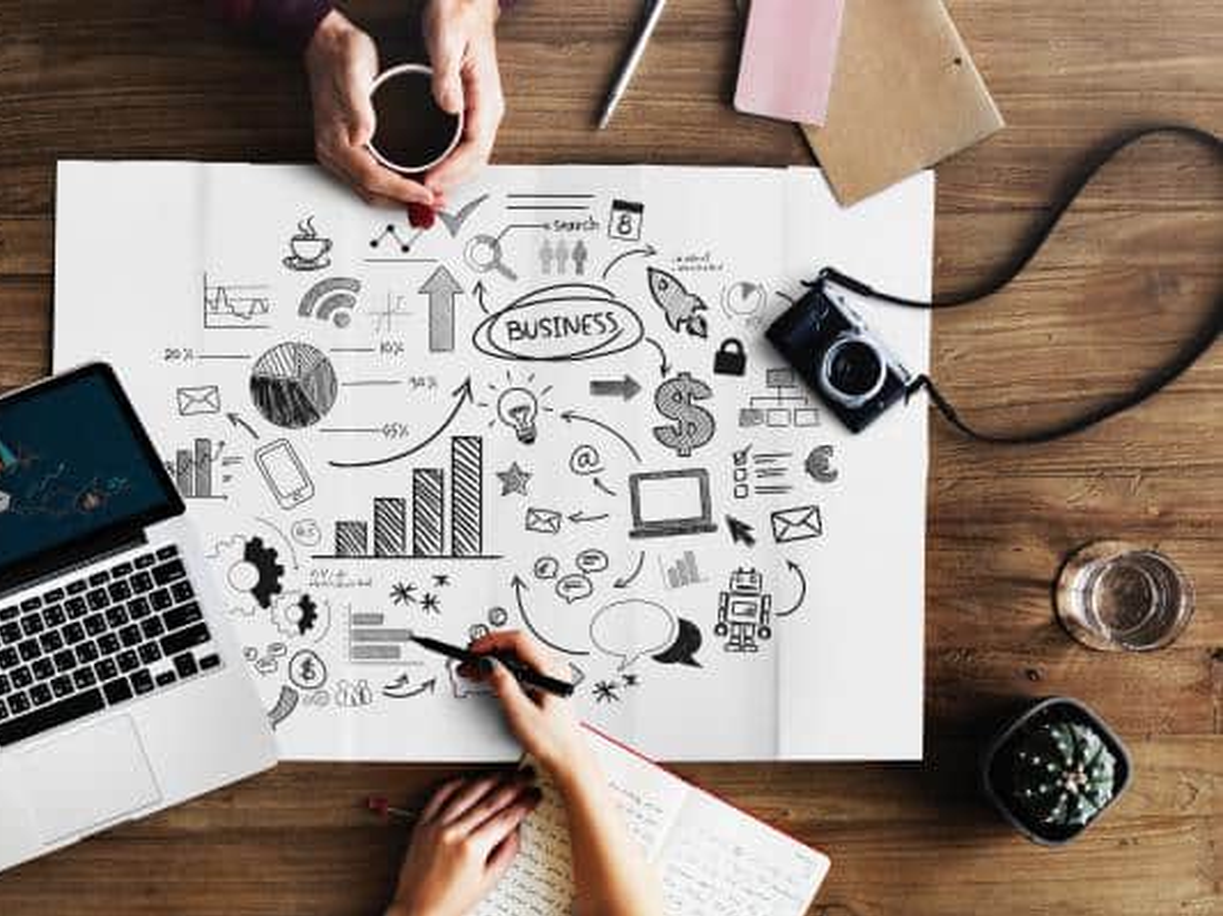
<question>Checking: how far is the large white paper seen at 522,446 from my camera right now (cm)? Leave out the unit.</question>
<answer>177.0</answer>
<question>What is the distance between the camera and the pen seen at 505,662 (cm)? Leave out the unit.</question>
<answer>174.3</answer>
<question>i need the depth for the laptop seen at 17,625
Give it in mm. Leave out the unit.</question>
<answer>1751</answer>
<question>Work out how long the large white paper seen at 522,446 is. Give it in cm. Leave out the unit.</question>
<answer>74.7</answer>
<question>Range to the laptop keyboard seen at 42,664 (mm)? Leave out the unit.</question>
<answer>1753</answer>
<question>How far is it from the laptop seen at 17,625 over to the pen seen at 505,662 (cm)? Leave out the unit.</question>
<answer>40.2</answer>
